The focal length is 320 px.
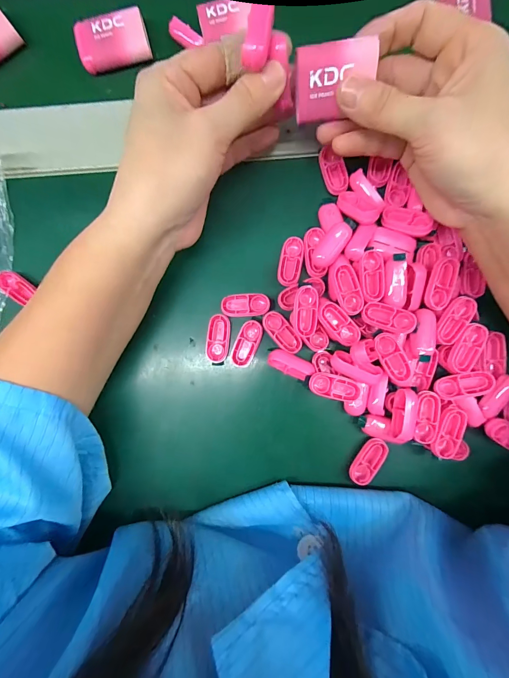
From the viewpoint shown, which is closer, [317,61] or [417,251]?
[317,61]

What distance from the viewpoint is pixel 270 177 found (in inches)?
9.91

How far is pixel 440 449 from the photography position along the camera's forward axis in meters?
0.214

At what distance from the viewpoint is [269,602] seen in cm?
16.2

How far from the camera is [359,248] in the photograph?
21.4 cm

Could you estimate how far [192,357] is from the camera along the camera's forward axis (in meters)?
0.238

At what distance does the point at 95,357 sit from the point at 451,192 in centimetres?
21.6

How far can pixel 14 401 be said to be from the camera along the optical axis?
169mm

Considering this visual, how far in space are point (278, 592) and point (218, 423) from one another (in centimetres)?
10.9

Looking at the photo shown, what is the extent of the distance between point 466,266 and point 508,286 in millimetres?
36

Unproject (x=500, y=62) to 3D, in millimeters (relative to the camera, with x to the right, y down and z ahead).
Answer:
(116, -131, 153)

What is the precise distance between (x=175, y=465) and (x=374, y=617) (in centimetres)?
14.8

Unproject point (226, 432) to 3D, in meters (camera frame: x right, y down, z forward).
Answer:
(-0.021, 0.070, 0.241)

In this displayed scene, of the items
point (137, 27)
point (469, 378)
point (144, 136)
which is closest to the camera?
point (144, 136)

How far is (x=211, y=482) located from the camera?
0.233 metres

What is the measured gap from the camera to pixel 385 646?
160mm

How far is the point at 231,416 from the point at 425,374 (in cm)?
14.2

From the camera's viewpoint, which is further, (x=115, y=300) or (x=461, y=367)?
(x=461, y=367)

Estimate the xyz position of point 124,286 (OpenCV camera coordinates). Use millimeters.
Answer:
(-72, -29, 178)

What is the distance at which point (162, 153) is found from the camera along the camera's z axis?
0.159 meters

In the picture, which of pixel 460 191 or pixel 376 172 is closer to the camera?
pixel 460 191

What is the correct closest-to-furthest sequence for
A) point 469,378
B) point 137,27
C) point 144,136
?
point 144,136, point 469,378, point 137,27
